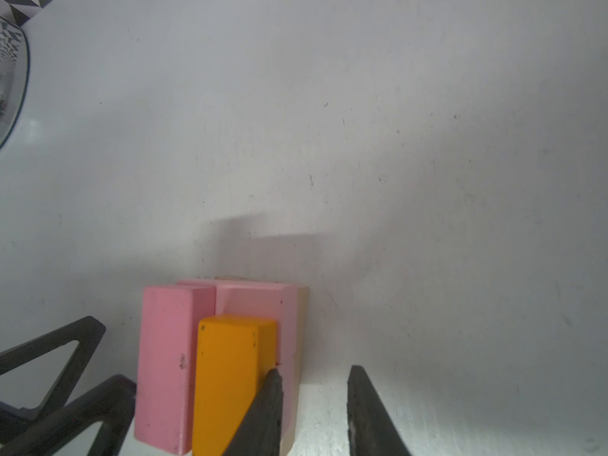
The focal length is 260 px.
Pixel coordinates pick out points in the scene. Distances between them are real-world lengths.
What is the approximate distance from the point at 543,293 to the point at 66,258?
0.296m

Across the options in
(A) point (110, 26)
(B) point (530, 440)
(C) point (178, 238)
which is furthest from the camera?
(A) point (110, 26)

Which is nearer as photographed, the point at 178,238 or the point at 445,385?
the point at 445,385

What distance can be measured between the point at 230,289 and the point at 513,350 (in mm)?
114

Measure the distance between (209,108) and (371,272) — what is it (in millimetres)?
137

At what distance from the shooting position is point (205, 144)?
16.0cm

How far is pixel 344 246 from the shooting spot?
0.124m

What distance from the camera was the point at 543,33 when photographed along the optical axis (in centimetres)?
10.9

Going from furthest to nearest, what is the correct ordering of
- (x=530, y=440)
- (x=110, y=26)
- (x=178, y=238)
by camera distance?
(x=110, y=26)
(x=178, y=238)
(x=530, y=440)

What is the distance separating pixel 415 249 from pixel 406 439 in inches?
2.98

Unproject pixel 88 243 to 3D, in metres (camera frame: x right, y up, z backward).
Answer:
(-0.165, -0.011, -0.187)

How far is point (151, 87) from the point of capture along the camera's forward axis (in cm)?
18.5

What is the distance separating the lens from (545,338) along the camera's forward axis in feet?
0.315

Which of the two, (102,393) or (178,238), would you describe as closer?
(102,393)

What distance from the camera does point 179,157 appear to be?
166mm

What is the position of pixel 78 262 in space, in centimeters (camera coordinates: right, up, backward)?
(-17.5, -2.5, -18.9)

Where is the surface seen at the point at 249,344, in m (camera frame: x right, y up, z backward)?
(-0.019, -0.039, -0.088)

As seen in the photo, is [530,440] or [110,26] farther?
[110,26]

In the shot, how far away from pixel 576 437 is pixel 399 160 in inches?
4.56

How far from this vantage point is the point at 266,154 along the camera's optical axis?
0.474 feet

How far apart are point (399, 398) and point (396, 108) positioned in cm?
12.4

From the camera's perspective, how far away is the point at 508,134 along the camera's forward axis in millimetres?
108

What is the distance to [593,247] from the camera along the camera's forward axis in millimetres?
95
